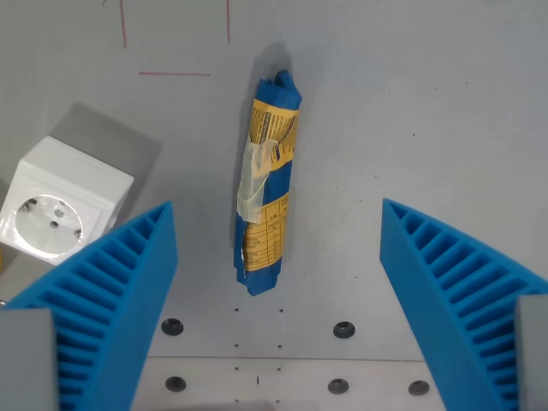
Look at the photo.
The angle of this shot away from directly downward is 25 deg.
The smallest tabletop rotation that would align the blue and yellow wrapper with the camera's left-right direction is 84 deg.
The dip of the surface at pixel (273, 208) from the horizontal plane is 45 deg.
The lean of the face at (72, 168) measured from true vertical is 4 deg.
